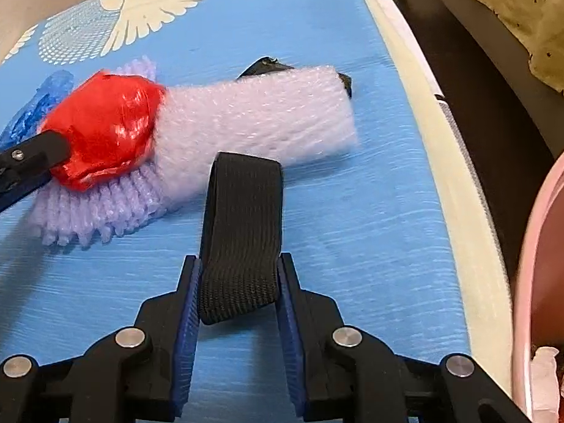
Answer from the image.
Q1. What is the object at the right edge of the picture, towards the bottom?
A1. It is a pink, rounded container, only partly in view.

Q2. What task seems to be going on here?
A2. gripping a black strap

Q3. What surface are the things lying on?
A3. They are lying on a blue cloth with a cream border.

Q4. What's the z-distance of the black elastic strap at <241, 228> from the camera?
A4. 131mm

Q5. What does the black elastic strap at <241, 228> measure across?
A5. 28mm

